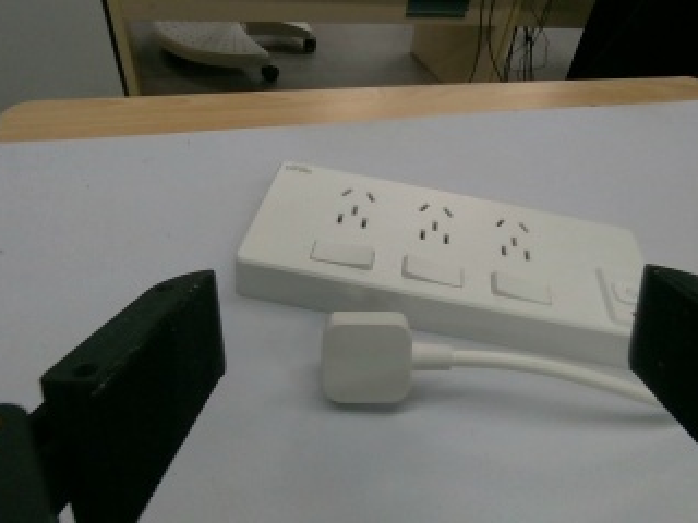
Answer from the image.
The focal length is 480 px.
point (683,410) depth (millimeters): 82
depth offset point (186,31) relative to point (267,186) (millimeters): 1362
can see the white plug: yes
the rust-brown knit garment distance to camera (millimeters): not in frame
